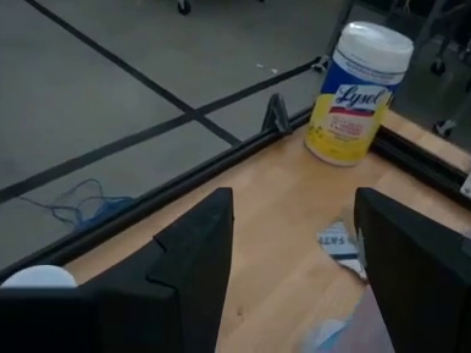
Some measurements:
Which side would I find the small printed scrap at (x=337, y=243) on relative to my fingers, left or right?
Right!
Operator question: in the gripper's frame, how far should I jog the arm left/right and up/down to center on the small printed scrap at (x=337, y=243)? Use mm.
85 millimeters right and 249 millimeters down.
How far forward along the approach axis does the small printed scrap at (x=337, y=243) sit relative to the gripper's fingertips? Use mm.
Approximately 336 millimeters.
